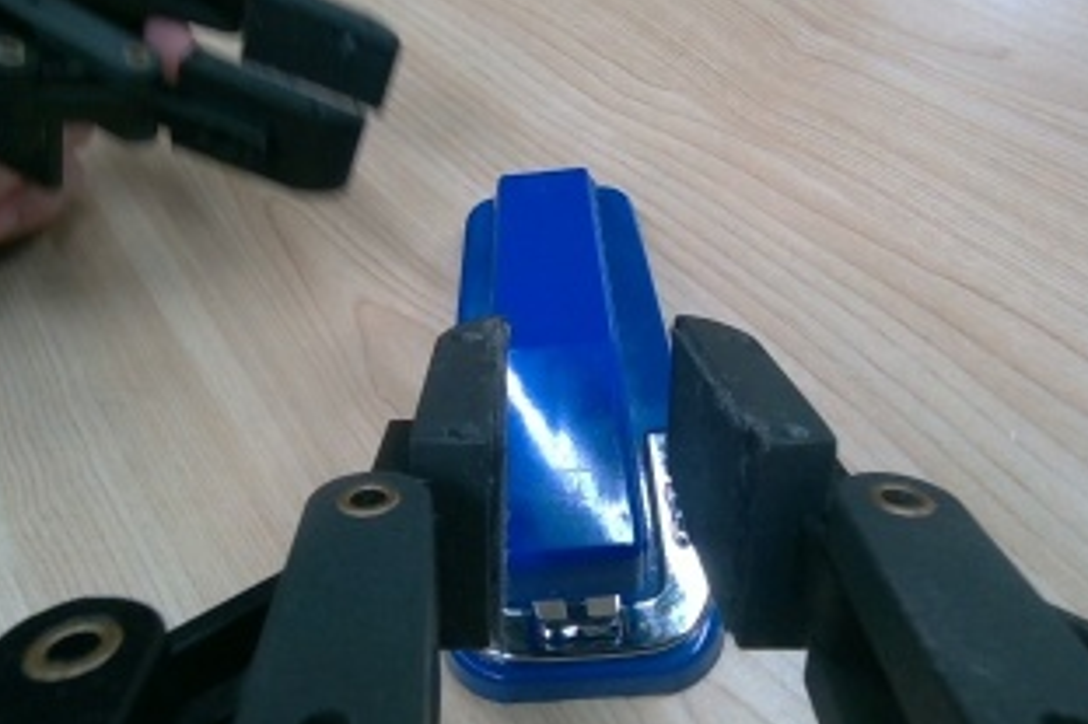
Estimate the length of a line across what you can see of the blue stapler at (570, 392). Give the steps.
True span ≈ 11.4 cm
Opposite edges: (558, 174), (587, 694)
Apparent span = sqrt((587 - 558)^2 + (694 - 174)^2) = 521 px
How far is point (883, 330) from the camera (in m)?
0.195
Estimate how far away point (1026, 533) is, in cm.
16.1
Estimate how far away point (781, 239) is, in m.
0.216
